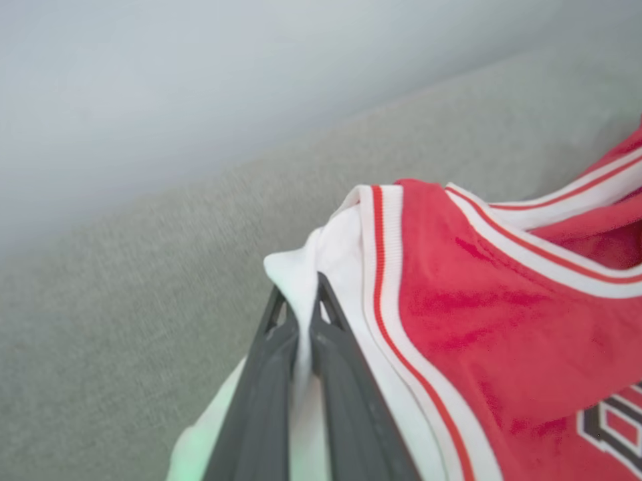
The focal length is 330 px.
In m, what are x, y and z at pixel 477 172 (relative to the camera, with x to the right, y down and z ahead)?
(0.105, -0.047, 0.228)

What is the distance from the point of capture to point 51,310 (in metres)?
0.172

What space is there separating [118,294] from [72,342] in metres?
0.032

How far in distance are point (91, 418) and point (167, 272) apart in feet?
0.256

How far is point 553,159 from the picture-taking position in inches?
9.39

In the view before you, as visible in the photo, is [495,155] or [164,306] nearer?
[164,306]

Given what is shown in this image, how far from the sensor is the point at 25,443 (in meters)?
0.149

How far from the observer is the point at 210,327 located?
17.3cm

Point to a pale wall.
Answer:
(78, 101)

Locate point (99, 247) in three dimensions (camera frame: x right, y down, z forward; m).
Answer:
(-0.129, 0.004, 0.186)

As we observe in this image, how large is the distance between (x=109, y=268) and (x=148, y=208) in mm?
41

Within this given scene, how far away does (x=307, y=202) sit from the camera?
0.205 meters

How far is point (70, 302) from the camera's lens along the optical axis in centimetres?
17.5

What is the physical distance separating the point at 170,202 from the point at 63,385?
0.111 m

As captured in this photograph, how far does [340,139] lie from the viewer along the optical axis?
229 mm

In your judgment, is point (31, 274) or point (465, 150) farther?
point (465, 150)

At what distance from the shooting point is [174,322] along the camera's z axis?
17.3 cm
